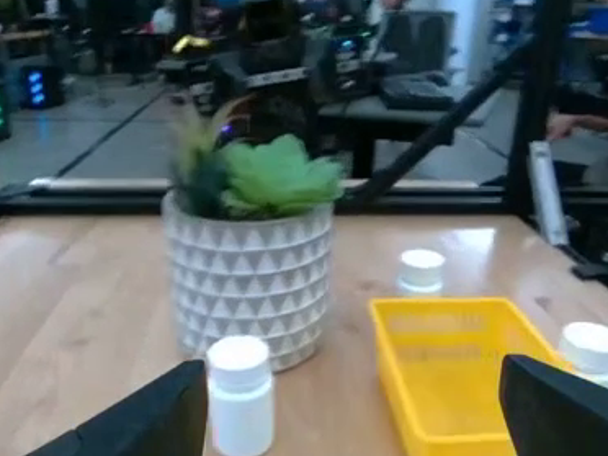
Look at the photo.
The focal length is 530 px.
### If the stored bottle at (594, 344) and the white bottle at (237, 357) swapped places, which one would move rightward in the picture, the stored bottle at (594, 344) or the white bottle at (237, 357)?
the white bottle

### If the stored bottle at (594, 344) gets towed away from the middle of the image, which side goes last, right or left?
left

